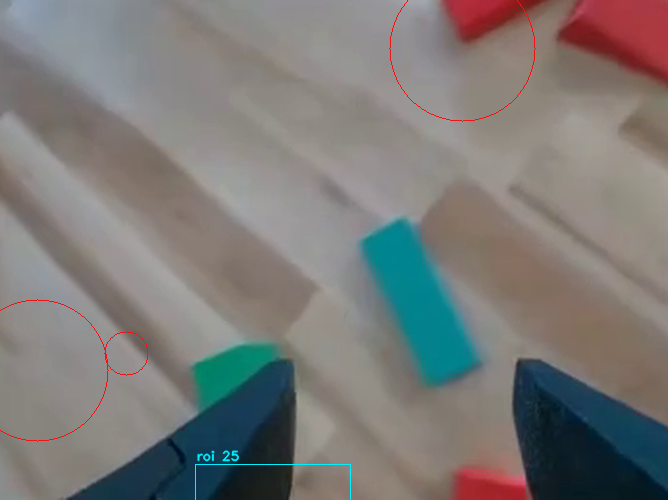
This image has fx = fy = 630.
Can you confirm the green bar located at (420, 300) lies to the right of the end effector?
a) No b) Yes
b
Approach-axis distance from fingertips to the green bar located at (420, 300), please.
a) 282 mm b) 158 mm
b
